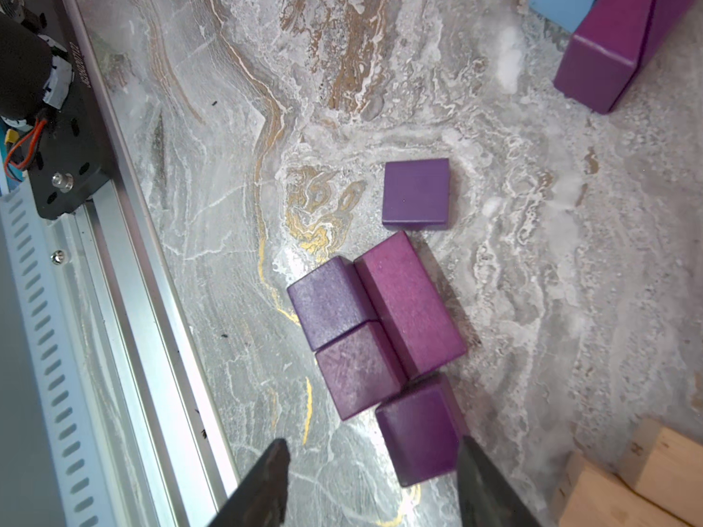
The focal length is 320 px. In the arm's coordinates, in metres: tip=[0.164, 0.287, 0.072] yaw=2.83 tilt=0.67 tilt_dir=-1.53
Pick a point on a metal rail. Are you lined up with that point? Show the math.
Metal rail: pixel (108, 340)
Going straight down, the gripper lands at: (392, 425)
Gap right in the picture ≈ -0.200 m
Gap up in the picture ≈ 0.026 m
Picture right, in the arm's axes = (cos(yaw), sin(yaw)) = (cos(2.83), sin(2.83)) = (-0.952, 0.307)
Picture up, in the arm's axes = (-sin(yaw), cos(yaw)) = (-0.307, -0.952)
Move = gap right × picture right + gap up × picture up = -0.200 × (-0.952, 0.307) + 0.026 × (-0.307, -0.952) = (0.182, -0.086) m
Target = tip + move = (0.164, 0.287) + (0.182, -0.086) = (0.346, 0.201) m
Distance to move = √(0.182² + (-0.086)²) = 0.201 m
Lined up (within 0.02 m)? 0.201 ≥ 0.02, so no
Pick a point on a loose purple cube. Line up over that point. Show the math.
Loose purple cube: pixel (416, 193)
Going straight down, the gripper lands at: (392, 425)
Gap right in the picture ≈ 0.010 m
Gap up in the picture ≈ 0.094 m
Picture right, in the arm's axes = (cos(yaw), sin(yaw)) = (cos(2.83), sin(2.83)) = (-0.952, 0.307)
Picture up, in the arm's axes = (-sin(yaw), cos(yaw)) = (-0.307, -0.952)
Move = gap right × picture right + gap up × picture up = 0.010 × (-0.952, 0.307) + 0.094 × (-0.307, -0.952) = (-0.038, -0.086) m
Target = tip + move = (0.164, 0.287) + (-0.038, -0.086) = (0.126, 0.201) m
Distance to move = √((-0.038)² + (-0.086)²) = 0.094 m
Lined up before the move (within 0.02 m)? 0.094 ≥ 0.02, so no
